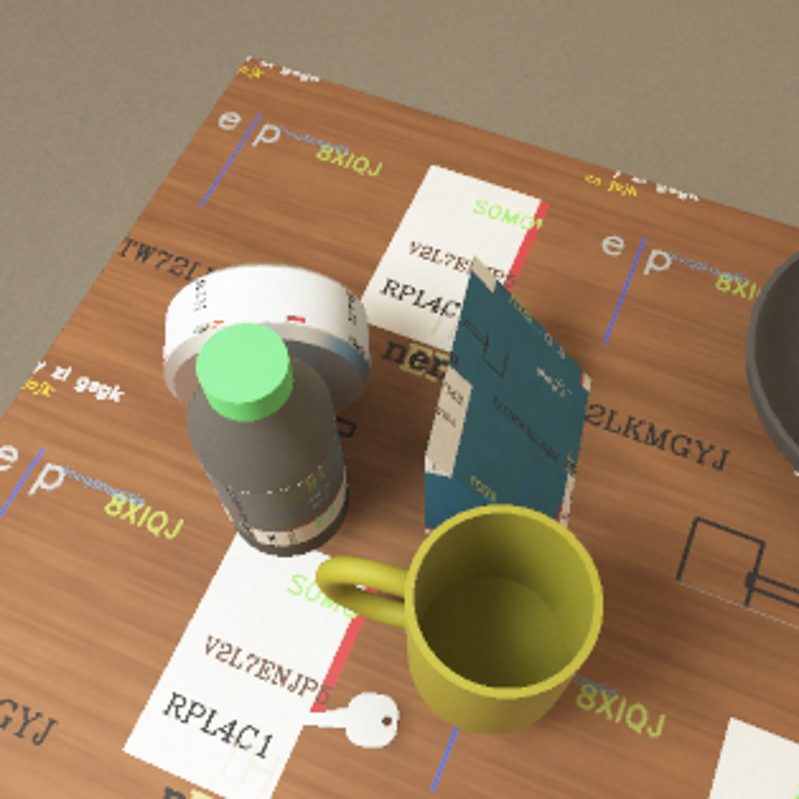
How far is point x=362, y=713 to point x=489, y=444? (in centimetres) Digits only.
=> 11.8
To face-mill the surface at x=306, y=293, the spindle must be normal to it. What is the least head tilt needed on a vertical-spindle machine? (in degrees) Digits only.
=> 28
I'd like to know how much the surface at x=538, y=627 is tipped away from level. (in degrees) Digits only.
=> 0
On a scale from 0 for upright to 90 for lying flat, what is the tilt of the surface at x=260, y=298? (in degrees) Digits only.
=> 86
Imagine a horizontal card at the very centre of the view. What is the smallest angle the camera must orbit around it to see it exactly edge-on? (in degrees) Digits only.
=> 62
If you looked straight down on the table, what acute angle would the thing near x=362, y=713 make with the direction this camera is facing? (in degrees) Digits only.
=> 82
